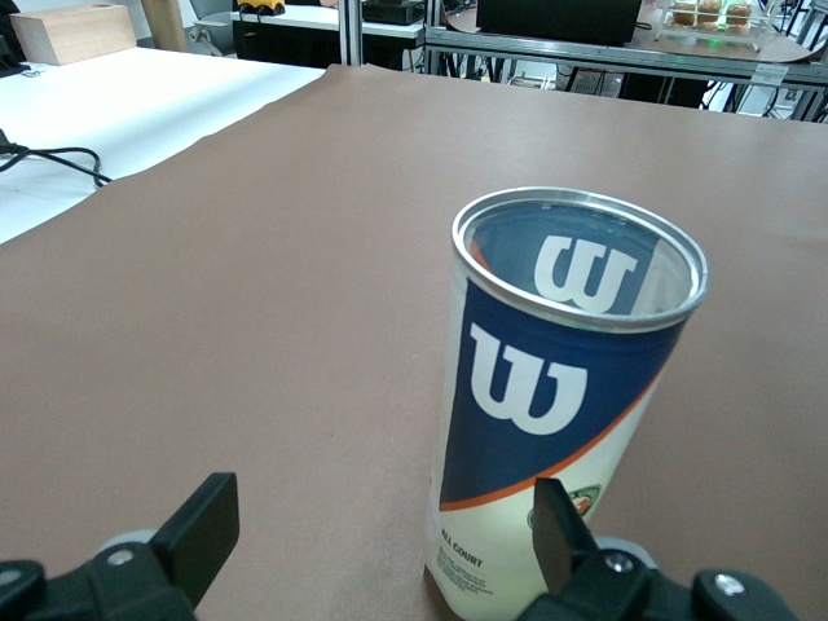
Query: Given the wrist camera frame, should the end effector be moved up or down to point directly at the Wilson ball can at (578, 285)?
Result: Shift up, then it points at the Wilson ball can at (578, 285).
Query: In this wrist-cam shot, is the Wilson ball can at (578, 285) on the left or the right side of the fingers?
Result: Pretty sure it's right.
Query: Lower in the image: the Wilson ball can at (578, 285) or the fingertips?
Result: In the image, the fingertips appear lower than the Wilson ball can at (578, 285).
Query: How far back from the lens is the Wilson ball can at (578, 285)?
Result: Depth: 19.1 cm.
